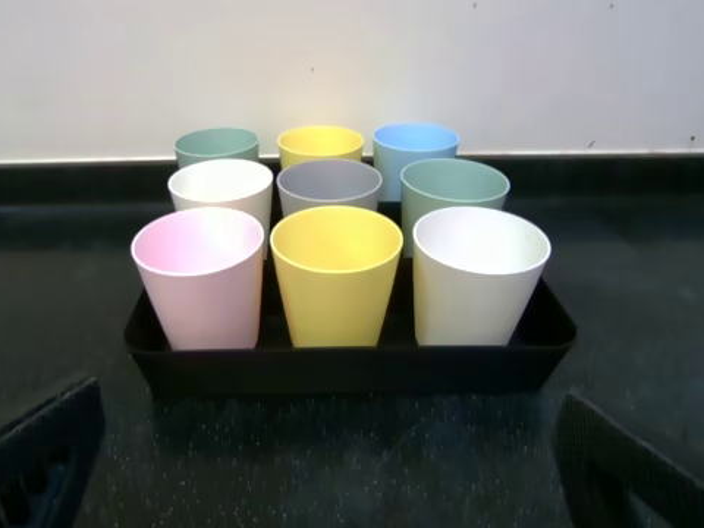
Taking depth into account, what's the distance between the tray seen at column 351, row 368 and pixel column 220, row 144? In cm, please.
27.9 cm

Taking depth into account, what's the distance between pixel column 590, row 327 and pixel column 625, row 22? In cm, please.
29.4 cm

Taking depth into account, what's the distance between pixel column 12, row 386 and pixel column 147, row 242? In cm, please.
13.2 cm

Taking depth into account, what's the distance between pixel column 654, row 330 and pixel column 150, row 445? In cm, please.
34.9 cm

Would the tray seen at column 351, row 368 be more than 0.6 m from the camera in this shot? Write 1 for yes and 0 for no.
0

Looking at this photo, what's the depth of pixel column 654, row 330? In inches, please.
14.2 in

